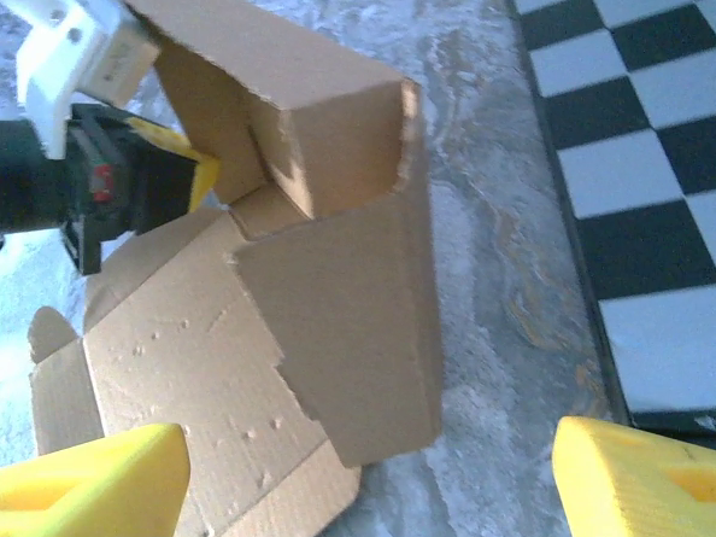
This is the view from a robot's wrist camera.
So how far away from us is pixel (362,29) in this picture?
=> It's roughly 0.421 meters from the lens.
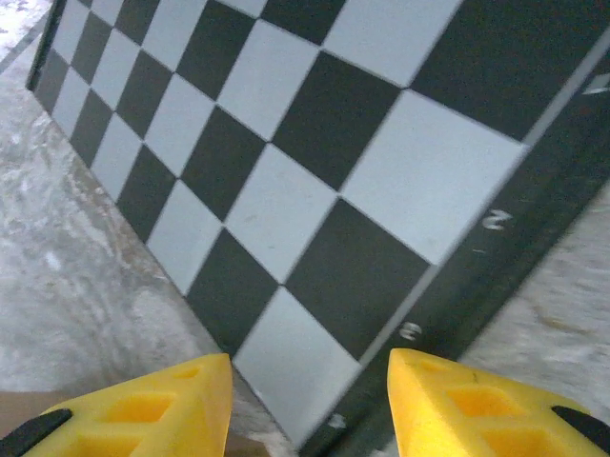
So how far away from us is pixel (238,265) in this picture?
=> It's roughly 0.151 meters from the lens.
